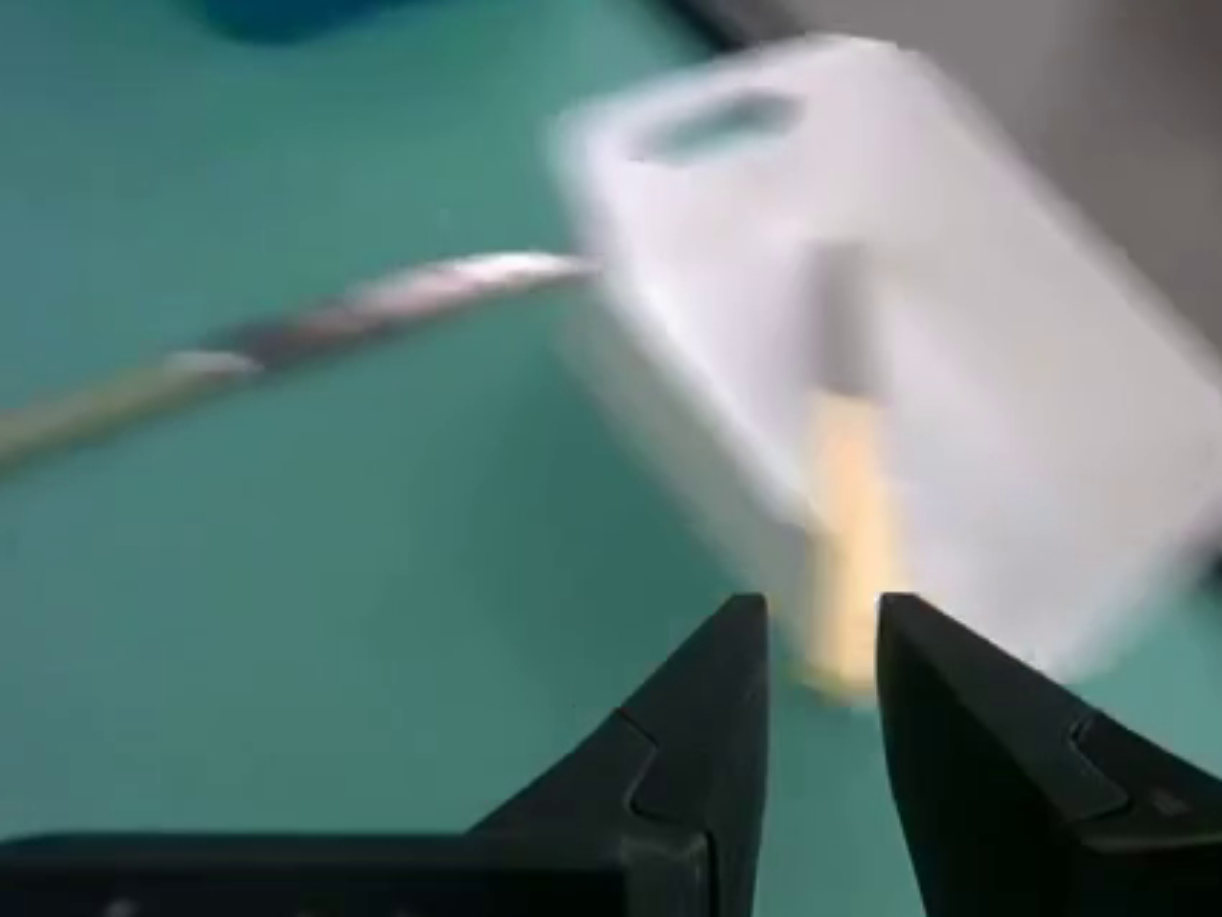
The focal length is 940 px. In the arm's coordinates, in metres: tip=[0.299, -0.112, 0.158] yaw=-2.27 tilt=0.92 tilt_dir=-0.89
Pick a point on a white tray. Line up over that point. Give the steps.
White tray: pixel (933, 378)
Going straight down, the gripper lands at: (641, 869)
Error right in the image ≈ 0.099 m
Error up in the image ≈ 0.177 m
Image right, in the arm's axes = (cos(yaw), sin(yaw)) = (cos(-2.27), sin(-2.27)) = (-0.644, -0.765)
Image up, in the arm's axes = (-sin(yaw), cos(yaw)) = (0.765, -0.644)
Move = error right · image right + error up · image up = 0.099 · (-0.644, -0.765) + 0.177 · (0.765, -0.644) = (0.072, -0.190) m
Goal = tip + move = (0.299, -0.112) + (0.072, -0.190) = (0.371, -0.302) m
Distance to move = √(0.072² + (-0.190)²) = 0.203 m
Lined up already (within 0.02 m)? 0.203 ≥ 0.02, so no
